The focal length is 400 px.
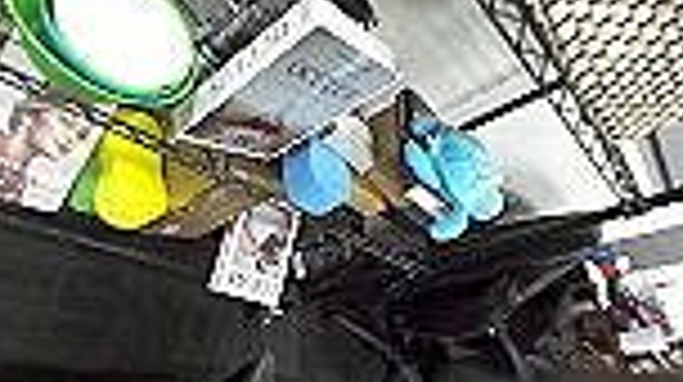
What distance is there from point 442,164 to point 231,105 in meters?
0.355

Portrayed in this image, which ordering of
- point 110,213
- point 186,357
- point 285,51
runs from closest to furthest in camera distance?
point 285,51, point 110,213, point 186,357

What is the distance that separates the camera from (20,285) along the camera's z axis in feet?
2.661

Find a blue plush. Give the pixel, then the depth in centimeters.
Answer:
[456, 182], 69.0 centimeters

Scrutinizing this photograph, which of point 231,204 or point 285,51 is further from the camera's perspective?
point 231,204

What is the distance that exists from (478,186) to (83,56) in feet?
1.967

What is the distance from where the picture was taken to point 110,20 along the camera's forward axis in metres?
0.419

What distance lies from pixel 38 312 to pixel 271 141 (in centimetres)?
67.2

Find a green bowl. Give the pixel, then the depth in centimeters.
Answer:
[96,33], 40.7 centimeters

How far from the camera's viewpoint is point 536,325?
117.2 centimetres

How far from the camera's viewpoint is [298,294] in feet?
3.853

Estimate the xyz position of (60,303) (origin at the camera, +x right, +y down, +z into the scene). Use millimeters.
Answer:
(-625, 250, 859)

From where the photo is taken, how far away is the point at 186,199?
0.742 meters

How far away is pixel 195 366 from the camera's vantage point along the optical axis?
1056mm

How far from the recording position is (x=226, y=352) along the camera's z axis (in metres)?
1.147

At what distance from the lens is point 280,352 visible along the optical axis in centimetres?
130.5

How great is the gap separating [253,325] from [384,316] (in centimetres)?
76.4

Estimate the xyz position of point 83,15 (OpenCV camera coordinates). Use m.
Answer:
(-0.262, -0.178, 0.399)

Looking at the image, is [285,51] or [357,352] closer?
[285,51]

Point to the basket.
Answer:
(626, 56)
